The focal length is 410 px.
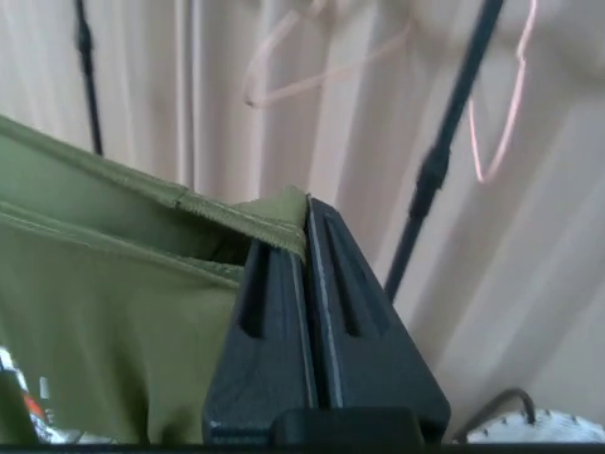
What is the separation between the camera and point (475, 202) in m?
0.700

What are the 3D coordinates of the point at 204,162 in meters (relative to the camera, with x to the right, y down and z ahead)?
(-0.212, -0.140, 0.873)

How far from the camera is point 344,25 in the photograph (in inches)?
25.95

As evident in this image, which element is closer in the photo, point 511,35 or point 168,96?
point 511,35

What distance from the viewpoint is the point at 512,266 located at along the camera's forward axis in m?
0.735

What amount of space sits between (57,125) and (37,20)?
25.2 centimetres

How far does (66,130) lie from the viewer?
0.998 m

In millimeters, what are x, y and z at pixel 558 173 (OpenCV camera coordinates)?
(375, -79, 628)

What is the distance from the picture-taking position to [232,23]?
2.371 feet

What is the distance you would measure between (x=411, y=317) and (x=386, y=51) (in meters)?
0.531

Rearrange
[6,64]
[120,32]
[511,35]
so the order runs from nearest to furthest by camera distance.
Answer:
[511,35], [120,32], [6,64]

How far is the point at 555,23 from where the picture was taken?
1.764 ft

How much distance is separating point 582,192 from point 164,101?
0.779 m

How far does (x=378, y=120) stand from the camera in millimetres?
711

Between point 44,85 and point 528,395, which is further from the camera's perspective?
point 44,85

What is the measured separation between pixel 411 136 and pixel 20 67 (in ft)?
3.079

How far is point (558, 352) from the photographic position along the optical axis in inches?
31.13

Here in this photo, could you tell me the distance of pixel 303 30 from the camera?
0.645m

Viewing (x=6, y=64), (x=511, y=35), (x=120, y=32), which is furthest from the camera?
(x=6, y=64)

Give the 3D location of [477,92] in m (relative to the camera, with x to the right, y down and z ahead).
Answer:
(0.254, -0.197, 0.619)

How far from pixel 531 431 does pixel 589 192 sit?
0.394 m

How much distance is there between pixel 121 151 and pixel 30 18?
337mm

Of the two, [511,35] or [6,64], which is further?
[6,64]
